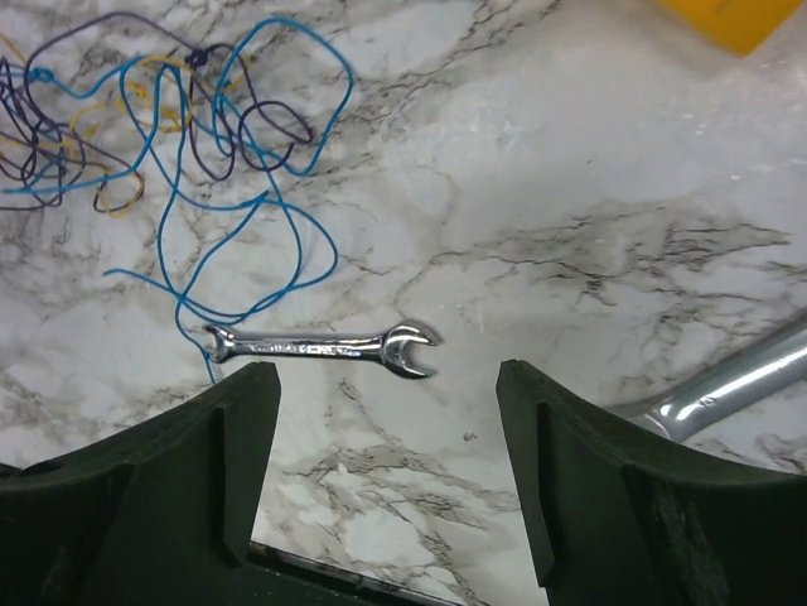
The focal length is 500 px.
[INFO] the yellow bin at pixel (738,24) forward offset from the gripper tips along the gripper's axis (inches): 2.7
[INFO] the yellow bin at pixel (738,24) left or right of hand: right
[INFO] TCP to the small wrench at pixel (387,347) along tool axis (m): 0.062
